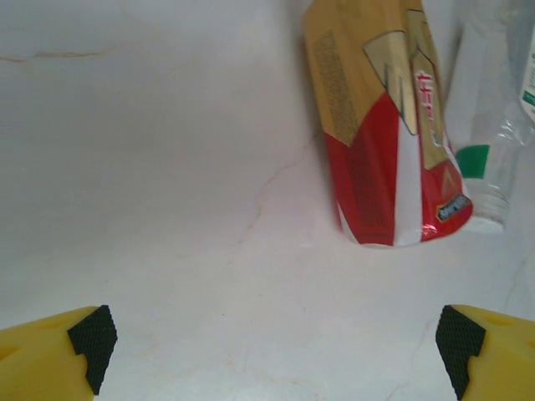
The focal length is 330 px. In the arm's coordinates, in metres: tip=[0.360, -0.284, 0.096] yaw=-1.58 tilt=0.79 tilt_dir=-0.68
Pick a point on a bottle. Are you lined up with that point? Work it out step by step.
Bottle: at (489, 123)
Going straight down, the gripper lands at: (189, 292)
Offset right in the picture ~ 0.205 m
Offset up in the picture ~ 0.109 m
Picture right, in the arm's axes = (cos(yaw), sin(yaw)) = (cos(-1.58), sin(-1.58)) = (-0.009, -1.000)
Picture up, in the arm's axes = (-sin(yaw), cos(yaw)) = (1.000, -0.009)
Move = offset right * picture right + offset up * picture up = 0.205 * (-0.009, -1.000) + 0.109 * (1.000, -0.009) = (0.107, -0.206) m
Goal = tip + move = (0.360, -0.284) + (0.107, -0.206) = (0.467, -0.490) m
Length of the move = sqrt(0.107**2 + (-0.206)**2) = 0.232 m
Lined up (within 0.02 m)? 0.232 >= 0.02, so no
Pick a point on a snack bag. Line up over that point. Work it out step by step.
Snack bag: at (399, 190)
Going straight down, the gripper lands at: (189, 292)
Offset right in the picture ~ 0.085 m
Offset up in the picture ~ 0.048 m
Picture right, in the arm's axes = (cos(yaw), sin(yaw)) = (cos(-1.58), sin(-1.58)) = (-0.009, -1.000)
Picture up, in the arm's axes = (-sin(yaw), cos(yaw)) = (1.000, -0.009)
Move = offset right * picture right + offset up * picture up = 0.085 * (-0.009, -1.000) + 0.048 * (1.000, -0.009) = (0.047, -0.085) m
Goal = tip + move = (0.360, -0.284) + (0.047, -0.085) = (0.407, -0.369) m
Length of the move = sqrt(0.047**2 + (-0.085)**2) = 0.097 m
Lined up before the move (within 0.02 m)? 0.097 >= 0.02, so no
